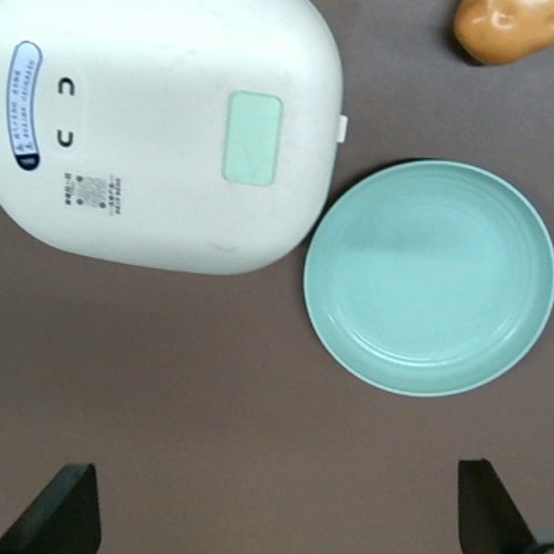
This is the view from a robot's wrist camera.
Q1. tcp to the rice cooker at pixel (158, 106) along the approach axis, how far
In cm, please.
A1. 15.4 centimeters

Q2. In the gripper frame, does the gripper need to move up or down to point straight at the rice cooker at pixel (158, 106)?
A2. up

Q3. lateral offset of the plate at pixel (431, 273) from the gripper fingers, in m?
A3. right: 0.097 meters

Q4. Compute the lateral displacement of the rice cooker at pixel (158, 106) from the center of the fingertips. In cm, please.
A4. left: 7.1 centimeters

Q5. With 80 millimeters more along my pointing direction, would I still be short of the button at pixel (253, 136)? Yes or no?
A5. yes

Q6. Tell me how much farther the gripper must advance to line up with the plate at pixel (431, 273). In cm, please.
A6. 34.6 centimeters

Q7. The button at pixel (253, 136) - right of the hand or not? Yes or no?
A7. no

